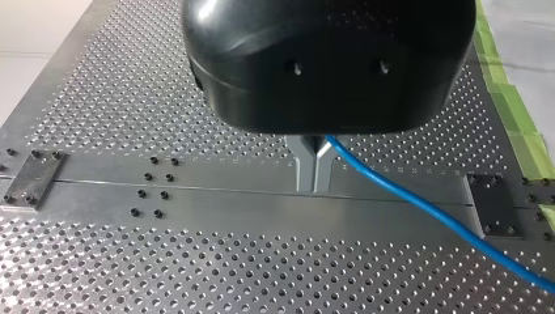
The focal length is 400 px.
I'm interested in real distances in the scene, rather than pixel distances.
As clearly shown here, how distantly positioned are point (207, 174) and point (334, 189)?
0.181 metres

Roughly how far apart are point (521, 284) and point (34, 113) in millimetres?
737

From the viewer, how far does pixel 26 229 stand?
50.6cm

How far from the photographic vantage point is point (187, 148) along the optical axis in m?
0.598

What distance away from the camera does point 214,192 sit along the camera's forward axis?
54.6 cm

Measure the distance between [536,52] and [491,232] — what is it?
18.76 inches

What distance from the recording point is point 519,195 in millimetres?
548

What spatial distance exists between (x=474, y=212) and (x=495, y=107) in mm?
230

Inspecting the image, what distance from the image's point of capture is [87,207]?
528 mm

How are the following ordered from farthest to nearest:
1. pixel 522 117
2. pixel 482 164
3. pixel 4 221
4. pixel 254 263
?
pixel 522 117
pixel 482 164
pixel 4 221
pixel 254 263

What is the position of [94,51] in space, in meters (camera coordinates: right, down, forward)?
(-0.353, -0.222, 0.754)

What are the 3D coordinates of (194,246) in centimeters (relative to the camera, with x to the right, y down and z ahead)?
(-10.9, 9.6, 49.3)

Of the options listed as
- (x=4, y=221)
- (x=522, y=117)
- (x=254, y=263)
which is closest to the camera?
(x=254, y=263)

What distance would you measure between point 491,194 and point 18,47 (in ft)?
6.093

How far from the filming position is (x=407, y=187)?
55.6cm

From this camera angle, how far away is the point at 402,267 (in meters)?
0.479

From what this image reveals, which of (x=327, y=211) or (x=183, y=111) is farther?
(x=183, y=111)

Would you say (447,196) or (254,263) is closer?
(254,263)

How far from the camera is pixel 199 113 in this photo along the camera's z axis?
64.9cm

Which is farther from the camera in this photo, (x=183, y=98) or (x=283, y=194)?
(x=183, y=98)

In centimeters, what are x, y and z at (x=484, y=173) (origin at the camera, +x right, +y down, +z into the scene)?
(29.2, 0.6, 57.4)

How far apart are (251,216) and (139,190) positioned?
0.526 ft

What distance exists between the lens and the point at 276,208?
1.739 ft
